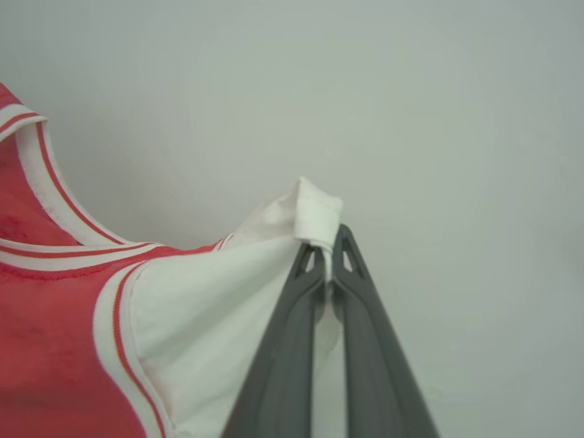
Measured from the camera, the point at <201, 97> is 33.8 cm away.
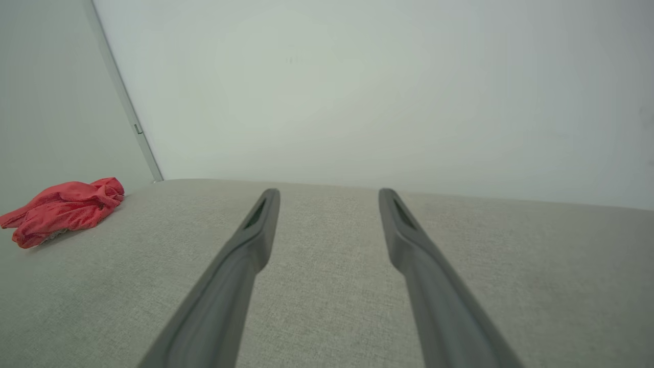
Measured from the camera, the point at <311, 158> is 69.7 cm away.
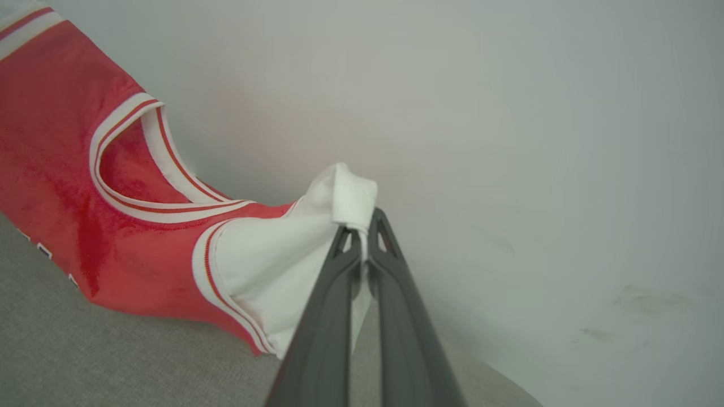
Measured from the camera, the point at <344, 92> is 32.2 cm away.
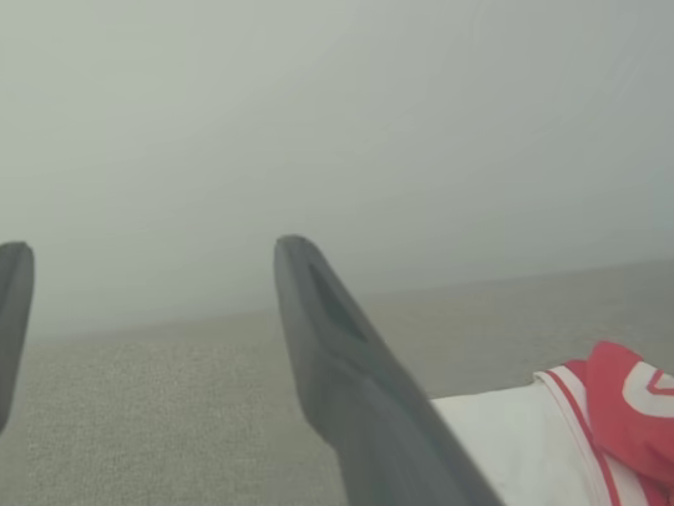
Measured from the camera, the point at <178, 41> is 53.9 cm away.
